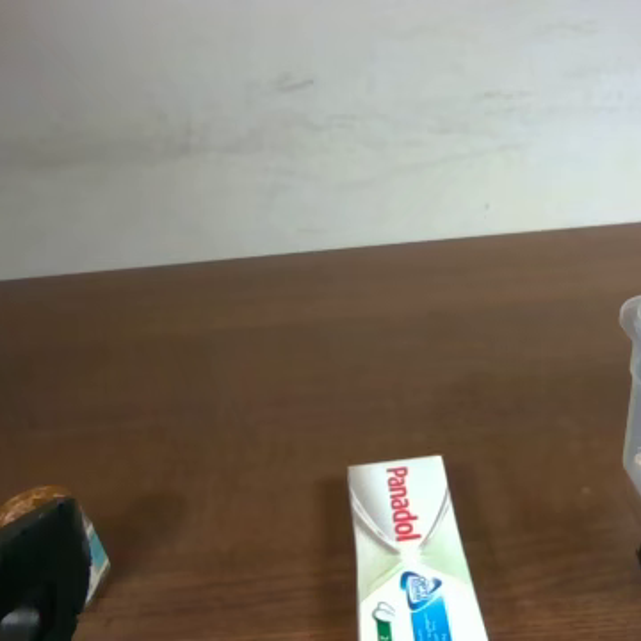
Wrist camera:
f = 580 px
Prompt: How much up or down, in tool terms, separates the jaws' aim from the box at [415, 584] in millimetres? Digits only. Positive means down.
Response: 131

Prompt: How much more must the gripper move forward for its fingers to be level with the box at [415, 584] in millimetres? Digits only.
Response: 96

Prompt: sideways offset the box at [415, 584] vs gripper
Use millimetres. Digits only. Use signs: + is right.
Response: 19

